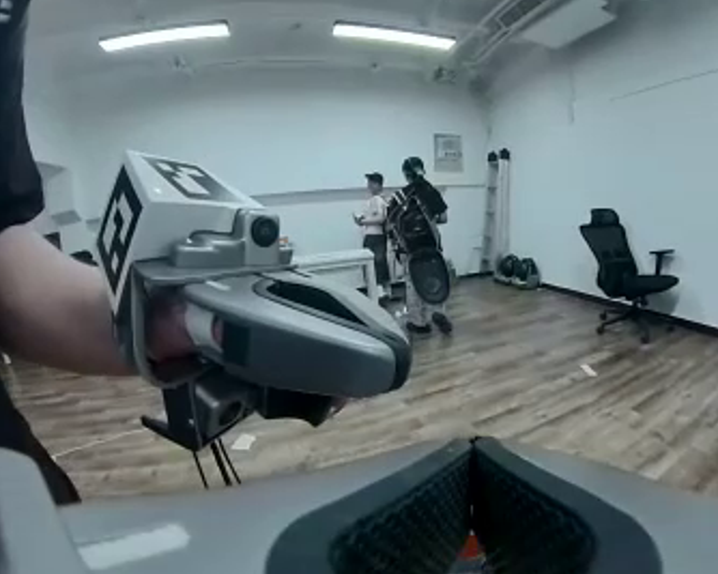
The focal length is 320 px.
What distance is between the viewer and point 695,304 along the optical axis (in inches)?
67.52

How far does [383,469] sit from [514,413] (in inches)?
71.80

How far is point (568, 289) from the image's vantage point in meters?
3.372

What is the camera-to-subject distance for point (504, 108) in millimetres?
4020

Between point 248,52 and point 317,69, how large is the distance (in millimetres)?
957

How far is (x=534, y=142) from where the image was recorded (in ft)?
11.609

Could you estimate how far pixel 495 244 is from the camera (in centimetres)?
474.2

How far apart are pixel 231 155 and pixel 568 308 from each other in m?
4.726

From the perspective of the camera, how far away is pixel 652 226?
205.5cm

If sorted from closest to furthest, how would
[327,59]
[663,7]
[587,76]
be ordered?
[663,7], [587,76], [327,59]

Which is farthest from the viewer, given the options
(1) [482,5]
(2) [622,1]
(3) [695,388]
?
(1) [482,5]

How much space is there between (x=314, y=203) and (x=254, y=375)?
479.6cm

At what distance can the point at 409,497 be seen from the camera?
0.073 meters

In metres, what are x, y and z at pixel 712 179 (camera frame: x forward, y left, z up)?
(1.405, -2.547, 0.851)

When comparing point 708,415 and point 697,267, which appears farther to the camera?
point 697,267

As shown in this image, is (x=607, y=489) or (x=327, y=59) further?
(x=327, y=59)

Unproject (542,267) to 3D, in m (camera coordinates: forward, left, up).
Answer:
(3.812, -2.390, 0.261)

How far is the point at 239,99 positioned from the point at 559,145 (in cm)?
423.7

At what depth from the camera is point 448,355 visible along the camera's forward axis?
2.499 m

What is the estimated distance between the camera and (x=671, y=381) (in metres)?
1.334

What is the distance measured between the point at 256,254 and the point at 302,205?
4.732 m

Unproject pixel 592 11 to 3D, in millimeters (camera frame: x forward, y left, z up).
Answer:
(1836, -1826, 2521)

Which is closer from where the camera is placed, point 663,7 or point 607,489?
point 607,489
